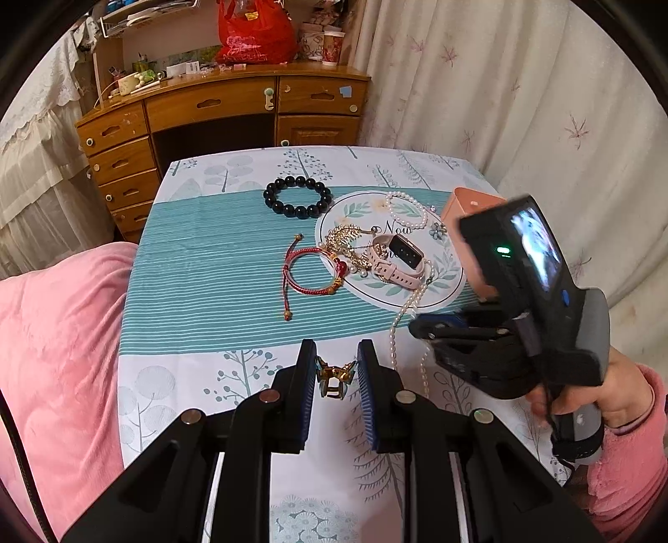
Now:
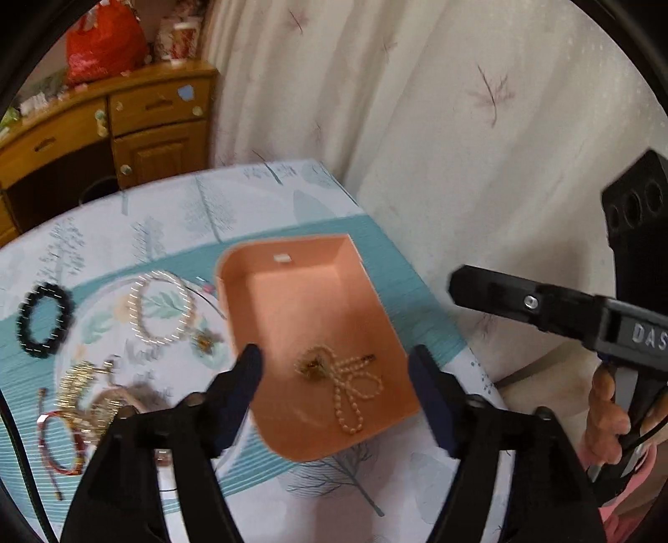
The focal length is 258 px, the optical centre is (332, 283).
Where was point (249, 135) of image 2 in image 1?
[410, 135]
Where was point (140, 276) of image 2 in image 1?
[387, 192]
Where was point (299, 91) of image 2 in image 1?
[452, 109]
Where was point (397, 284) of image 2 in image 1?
hidden
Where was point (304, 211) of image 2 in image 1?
[471, 188]
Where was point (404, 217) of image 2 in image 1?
hidden
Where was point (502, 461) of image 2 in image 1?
hidden
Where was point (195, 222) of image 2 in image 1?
[412, 176]
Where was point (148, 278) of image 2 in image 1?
[393, 195]
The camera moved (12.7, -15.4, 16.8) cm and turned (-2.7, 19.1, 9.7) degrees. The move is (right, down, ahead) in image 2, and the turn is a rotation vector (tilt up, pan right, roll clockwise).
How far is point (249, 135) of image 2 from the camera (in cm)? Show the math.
In image 1: (410, 135)
Lens distortion: too large to triangulate
Depth: about 51.4 cm
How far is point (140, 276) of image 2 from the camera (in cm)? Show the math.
In image 1: (387, 192)
Lens distortion: too large to triangulate
Depth: about 20.9 cm
